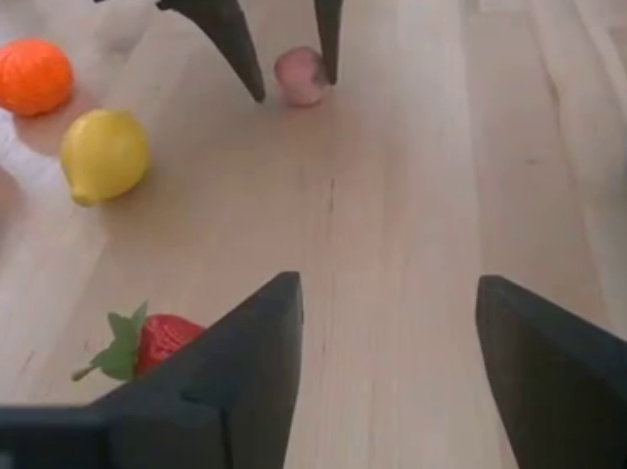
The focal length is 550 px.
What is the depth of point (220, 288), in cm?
25.5
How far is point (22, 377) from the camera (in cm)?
23.4
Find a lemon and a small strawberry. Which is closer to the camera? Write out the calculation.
Lemon: at (104, 143), depth ≈ 27.8 cm
Small strawberry: at (153, 335), depth ≈ 21.2 cm
Comparison: 21.2 < 27.8
Answer: small strawberry
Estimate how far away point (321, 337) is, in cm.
23.4
